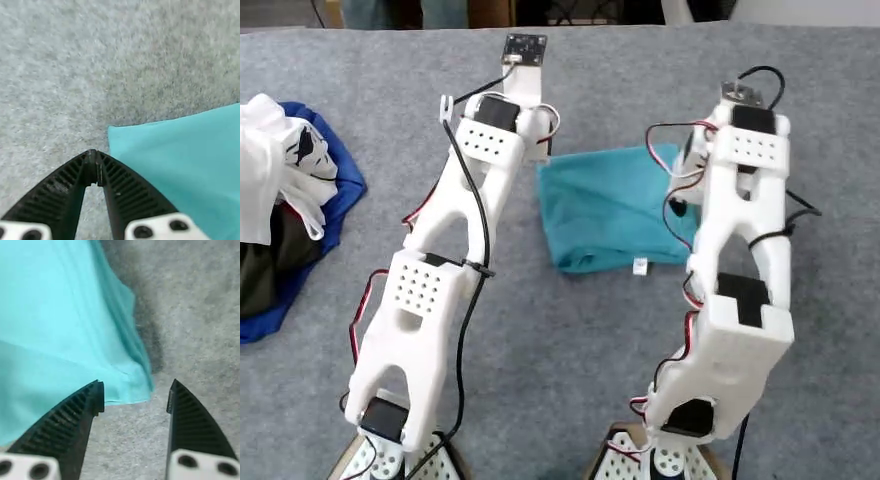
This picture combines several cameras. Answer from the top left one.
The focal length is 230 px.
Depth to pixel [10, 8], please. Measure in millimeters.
Around 155 mm
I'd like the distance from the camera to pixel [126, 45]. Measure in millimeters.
Around 167 mm
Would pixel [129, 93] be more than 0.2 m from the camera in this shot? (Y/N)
N
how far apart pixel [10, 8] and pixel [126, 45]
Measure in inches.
Around 3.4 in
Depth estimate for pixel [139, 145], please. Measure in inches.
Around 6.4 in
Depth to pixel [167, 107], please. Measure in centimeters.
Around 17.2 cm
